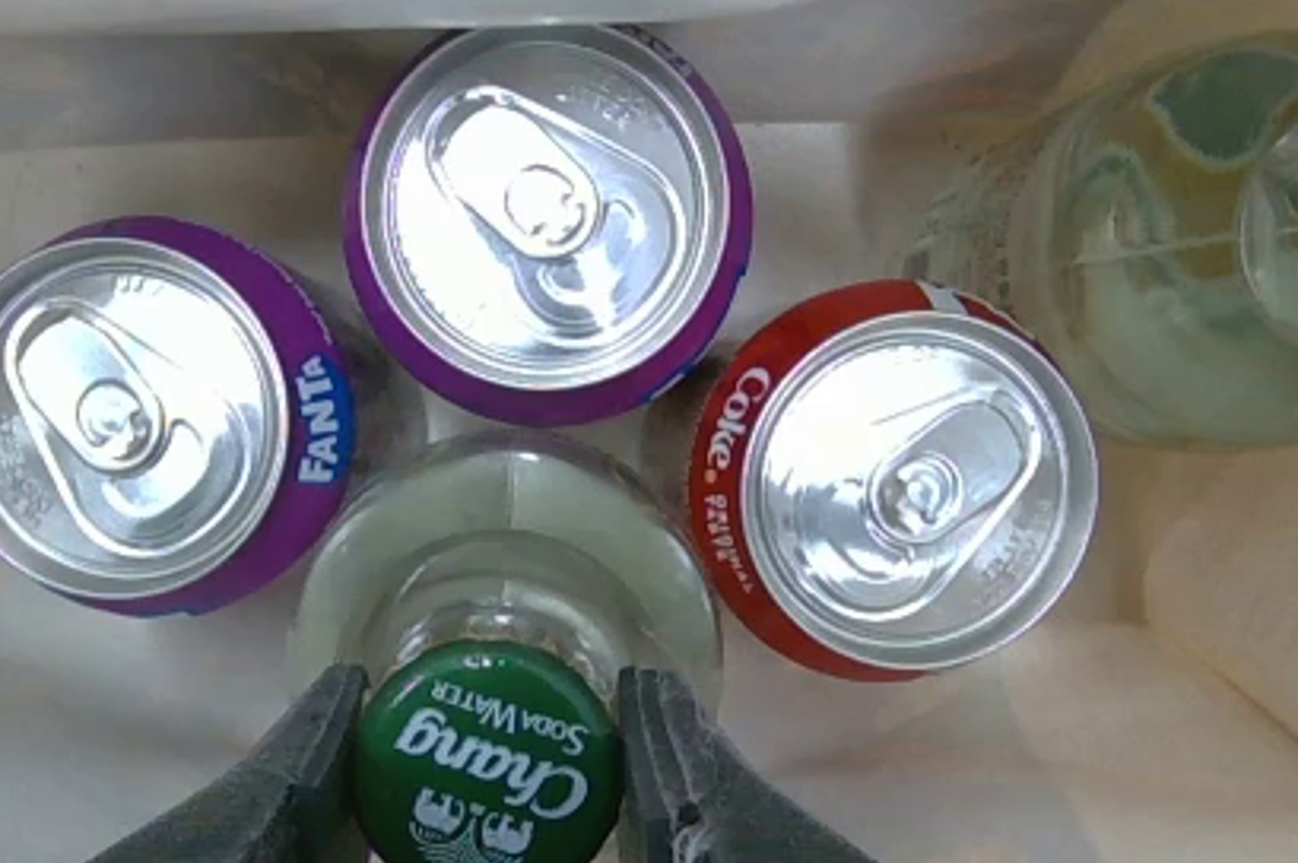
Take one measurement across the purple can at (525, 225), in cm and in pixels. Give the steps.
Real span ≈ 6.1 cm
Endpoints: (344, 225), (750, 225)
Span in the image = 750 − 344 = 406 px
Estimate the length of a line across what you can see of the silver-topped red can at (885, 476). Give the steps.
Real span ≈ 6.2 cm
Endpoints: (779, 320), (1000, 646)
Span in the image = √((1000 − 779)² + (646 − 320)²) = 394 px
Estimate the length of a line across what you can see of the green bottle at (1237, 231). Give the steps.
Real span ≈ 6.1 cm
Endpoints: (1237, 42), (1237, 445)
Span in the image = 445 − 42 = 403 px
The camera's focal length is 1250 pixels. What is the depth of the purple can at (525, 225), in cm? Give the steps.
Depth = focal length × real span / span in the image = 1250 × 6.1 / 406 = 18.8 cm
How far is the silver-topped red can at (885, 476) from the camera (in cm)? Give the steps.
Depth = focal length × real span / span in the image = 1250 × 6.2 / 394 = 19.7 cm
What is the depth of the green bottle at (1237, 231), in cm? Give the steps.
Depth = focal length × real span / span in the image = 1250 × 6.1 / 403 = 18.9 cm
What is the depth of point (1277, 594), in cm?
22.7
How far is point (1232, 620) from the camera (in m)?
0.243
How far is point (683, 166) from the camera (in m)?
0.184
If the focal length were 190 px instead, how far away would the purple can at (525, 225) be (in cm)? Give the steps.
Depth = focal length × real span / span in the image = 190 × 6.1 / 406 = 2.9 cm
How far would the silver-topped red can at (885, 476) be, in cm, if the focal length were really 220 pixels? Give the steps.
Depth = focal length × real span / span in the image = 220 × 6.2 / 394 = 3.5 cm
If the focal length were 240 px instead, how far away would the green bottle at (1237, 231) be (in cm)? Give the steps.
Depth = focal length × real span / span in the image = 240 × 6.1 / 403 = 3.6 cm
